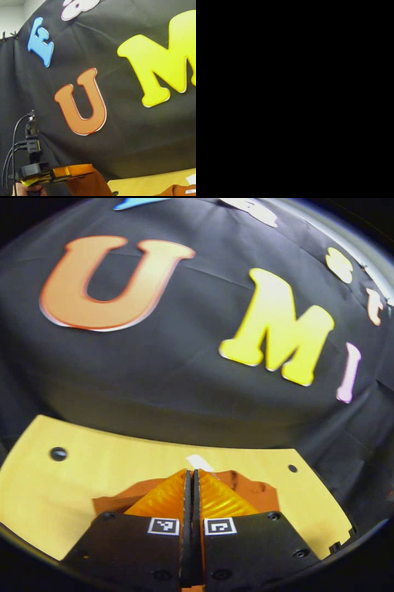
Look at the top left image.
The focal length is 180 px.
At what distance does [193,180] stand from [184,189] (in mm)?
59

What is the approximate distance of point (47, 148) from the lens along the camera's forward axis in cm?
107.1

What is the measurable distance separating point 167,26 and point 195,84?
265 mm

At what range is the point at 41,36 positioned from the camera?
0.961 metres

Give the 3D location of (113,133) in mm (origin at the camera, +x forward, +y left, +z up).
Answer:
(773, -65, -175)

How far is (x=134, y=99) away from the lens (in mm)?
695

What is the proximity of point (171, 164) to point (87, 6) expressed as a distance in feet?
3.031

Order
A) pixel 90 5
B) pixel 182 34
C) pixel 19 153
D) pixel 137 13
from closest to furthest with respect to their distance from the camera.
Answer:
pixel 182 34 → pixel 137 13 → pixel 90 5 → pixel 19 153

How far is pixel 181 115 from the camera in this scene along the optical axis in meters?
0.580

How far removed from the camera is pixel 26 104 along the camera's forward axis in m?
1.091

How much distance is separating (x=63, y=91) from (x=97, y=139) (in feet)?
1.056

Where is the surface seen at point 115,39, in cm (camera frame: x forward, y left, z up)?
(71.1, -5.7, 27.7)

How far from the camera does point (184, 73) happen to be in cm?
55.6

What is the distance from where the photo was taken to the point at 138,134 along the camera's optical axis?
702 mm

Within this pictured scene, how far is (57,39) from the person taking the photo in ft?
2.923

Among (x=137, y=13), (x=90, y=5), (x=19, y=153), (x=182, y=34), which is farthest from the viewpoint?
(x=19, y=153)

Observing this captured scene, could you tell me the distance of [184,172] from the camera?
62.1cm

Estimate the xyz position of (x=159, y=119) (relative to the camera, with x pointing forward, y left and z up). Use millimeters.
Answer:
(635, -228, -89)

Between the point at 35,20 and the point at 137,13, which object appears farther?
the point at 35,20

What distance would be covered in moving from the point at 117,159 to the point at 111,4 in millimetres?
820

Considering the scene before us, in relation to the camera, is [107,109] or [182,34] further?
[107,109]

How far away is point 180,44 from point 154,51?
0.101 meters

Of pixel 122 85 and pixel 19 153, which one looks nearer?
pixel 122 85
